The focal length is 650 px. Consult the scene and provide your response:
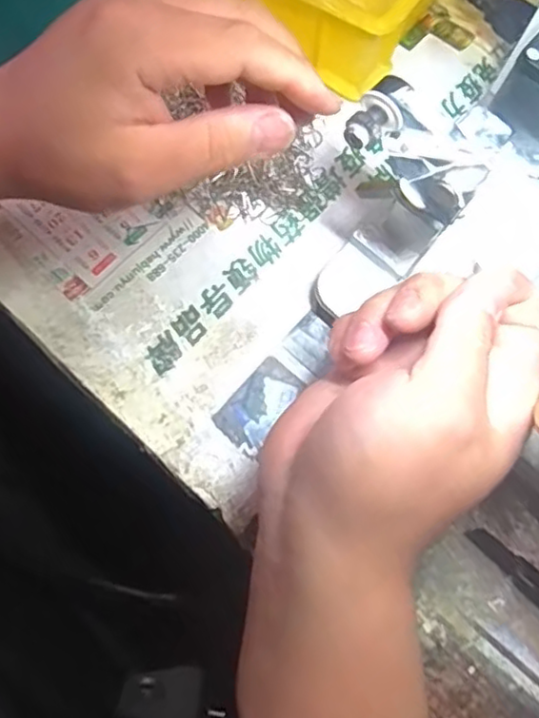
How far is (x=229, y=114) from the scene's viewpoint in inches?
8.92

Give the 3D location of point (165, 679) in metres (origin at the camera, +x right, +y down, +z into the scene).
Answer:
(-0.036, 0.111, 0.265)

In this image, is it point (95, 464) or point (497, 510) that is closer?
point (497, 510)

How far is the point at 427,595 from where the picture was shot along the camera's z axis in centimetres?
32.3

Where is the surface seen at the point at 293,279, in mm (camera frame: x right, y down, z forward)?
(14, -46, 356)

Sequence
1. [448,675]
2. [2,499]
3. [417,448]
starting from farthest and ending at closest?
[2,499]
[448,675]
[417,448]

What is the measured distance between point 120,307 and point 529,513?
0.229 meters

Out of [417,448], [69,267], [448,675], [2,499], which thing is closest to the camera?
[417,448]

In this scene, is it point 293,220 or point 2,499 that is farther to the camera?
point 2,499

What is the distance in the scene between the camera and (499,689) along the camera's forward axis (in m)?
0.317

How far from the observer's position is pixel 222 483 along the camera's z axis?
330 millimetres

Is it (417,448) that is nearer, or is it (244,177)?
(417,448)

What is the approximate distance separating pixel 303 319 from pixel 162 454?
97 millimetres

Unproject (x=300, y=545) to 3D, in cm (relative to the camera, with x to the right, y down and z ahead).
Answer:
(1.1, 5.9, 23.3)

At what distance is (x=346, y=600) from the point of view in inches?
8.84

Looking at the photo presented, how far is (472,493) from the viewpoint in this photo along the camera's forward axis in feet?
0.742

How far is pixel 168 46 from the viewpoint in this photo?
20.2cm

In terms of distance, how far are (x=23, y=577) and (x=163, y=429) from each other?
187 millimetres

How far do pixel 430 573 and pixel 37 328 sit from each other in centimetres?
22.6

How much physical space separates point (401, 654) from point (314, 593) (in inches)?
1.38

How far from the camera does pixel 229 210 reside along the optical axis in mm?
361

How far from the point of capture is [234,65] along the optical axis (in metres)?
0.212

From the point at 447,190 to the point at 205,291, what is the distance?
16.4cm
